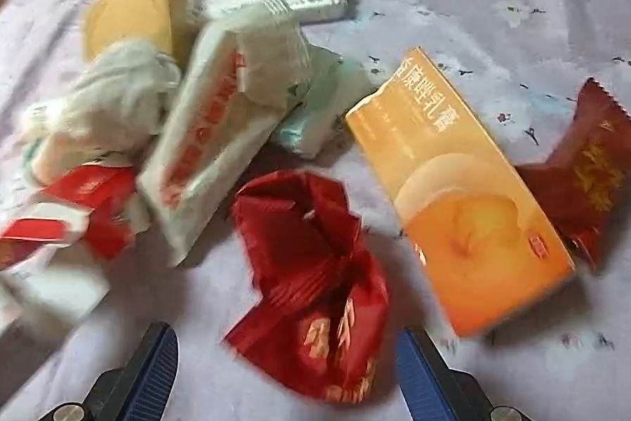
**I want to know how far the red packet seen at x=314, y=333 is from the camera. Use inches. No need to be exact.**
6

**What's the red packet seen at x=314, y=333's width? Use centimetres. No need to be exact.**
5

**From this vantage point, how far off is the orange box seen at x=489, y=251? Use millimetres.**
126

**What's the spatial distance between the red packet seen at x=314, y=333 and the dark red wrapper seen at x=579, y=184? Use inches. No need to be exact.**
4

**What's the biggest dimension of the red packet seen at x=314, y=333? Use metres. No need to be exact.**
0.08

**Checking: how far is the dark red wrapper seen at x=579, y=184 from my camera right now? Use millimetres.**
127

